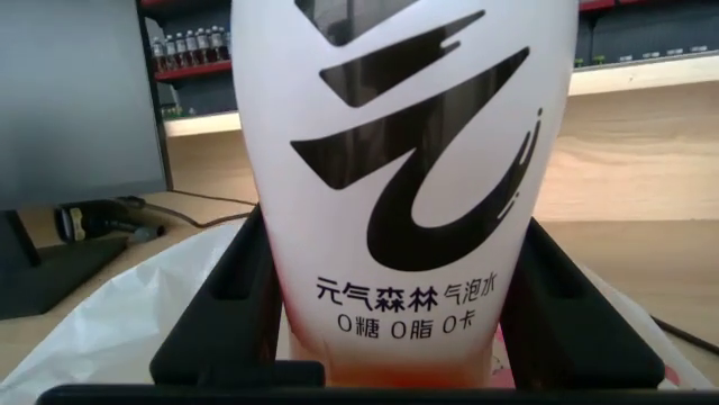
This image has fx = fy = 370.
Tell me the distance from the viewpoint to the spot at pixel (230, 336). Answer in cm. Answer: 7.0 cm
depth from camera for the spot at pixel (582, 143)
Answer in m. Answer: 0.408 m
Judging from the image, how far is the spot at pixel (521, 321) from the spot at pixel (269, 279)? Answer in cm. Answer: 6.0 cm
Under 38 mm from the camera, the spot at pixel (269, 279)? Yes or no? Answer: no
